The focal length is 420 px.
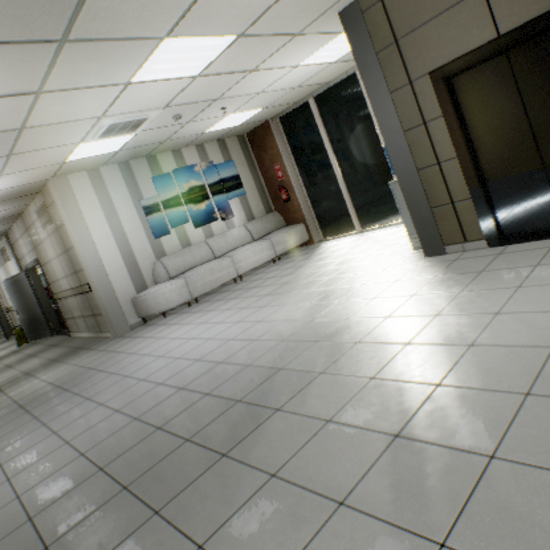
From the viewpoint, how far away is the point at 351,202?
9613 millimetres

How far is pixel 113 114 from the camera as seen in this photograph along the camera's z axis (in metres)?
5.62

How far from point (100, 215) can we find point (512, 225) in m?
7.15

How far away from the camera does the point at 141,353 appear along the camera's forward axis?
6.38m

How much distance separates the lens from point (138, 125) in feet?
20.8

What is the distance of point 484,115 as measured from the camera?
4.50 m

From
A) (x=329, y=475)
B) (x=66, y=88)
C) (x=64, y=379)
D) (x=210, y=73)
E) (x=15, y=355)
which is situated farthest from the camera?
(x=15, y=355)

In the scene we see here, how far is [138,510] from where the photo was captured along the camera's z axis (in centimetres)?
262

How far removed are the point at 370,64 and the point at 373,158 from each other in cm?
390

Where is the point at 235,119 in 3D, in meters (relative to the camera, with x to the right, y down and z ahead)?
(-0.86, -3.35, 8.76)

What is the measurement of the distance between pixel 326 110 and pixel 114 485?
8.23 metres

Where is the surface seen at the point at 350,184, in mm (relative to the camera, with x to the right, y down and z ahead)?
(1696, -2078, 9450)

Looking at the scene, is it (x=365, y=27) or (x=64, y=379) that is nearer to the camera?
(x=365, y=27)

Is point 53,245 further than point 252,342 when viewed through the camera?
Yes

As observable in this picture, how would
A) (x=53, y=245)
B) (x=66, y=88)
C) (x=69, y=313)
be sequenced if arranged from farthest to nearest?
(x=69, y=313) → (x=53, y=245) → (x=66, y=88)

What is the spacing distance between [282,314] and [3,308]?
17.0 meters

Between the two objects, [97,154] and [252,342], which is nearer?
[252,342]

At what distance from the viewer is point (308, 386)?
333 cm

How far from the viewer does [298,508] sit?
84.6 inches

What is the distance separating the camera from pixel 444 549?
1671 millimetres

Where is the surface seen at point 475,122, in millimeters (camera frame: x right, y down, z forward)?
(2215, -1709, 4596)

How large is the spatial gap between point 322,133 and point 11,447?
790 centimetres

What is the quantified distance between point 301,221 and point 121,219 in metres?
4.40
